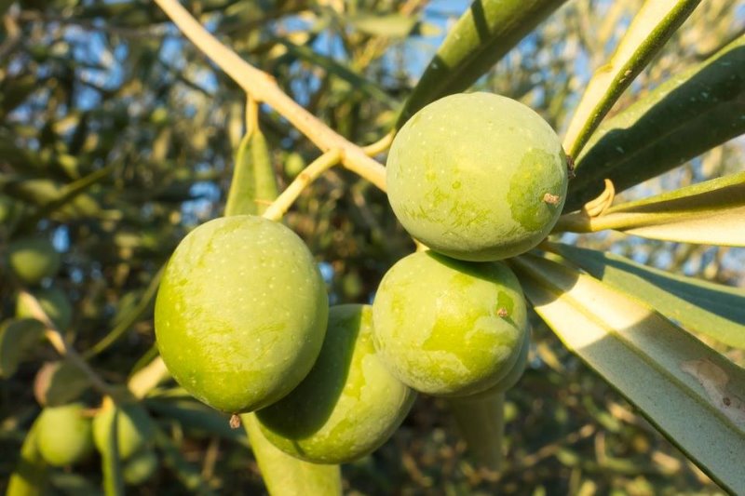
> What's the depth of the green olive at 241,312 in this frame (millimetres)?
Depth: 122 millimetres.
> is the olive cluster at 415,311 further away than 58 millimetres from cam
Yes or no?
Yes
> Quick one: depth of the surface at 431,302 (millimetres)?
126 millimetres, roughly.
> How far is it from the olive cluster at 415,311 over to the green olive at 241,312 (millimetres)?
Approximately 20 millimetres.
> Looking at this photo, what's the depth of the surface at 259,314 (millimetres)?
123 millimetres or so.
> Estimate how far from the lens the surface at 520,158 is. Report lengths in millimetres.
Estimated at 120 millimetres.
